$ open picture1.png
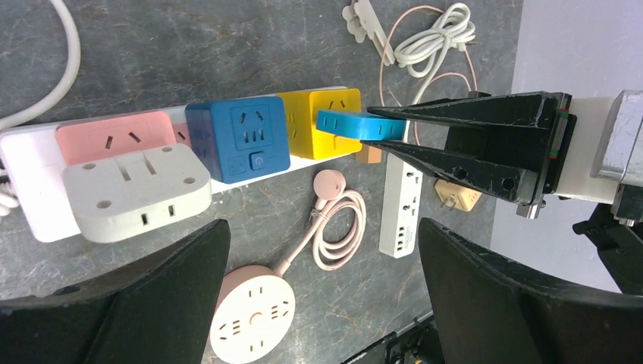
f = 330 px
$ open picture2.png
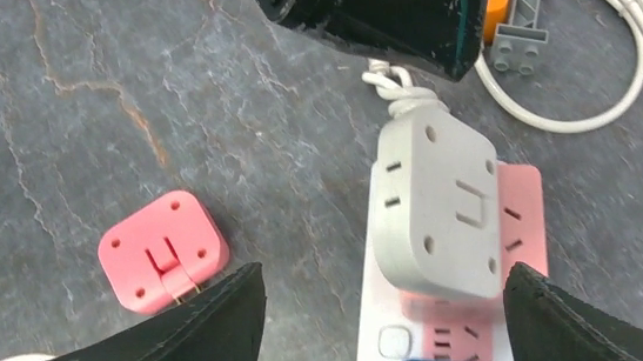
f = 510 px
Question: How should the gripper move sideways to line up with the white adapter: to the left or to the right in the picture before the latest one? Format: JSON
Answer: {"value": "left"}

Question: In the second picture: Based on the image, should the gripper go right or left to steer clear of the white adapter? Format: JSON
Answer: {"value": "left"}

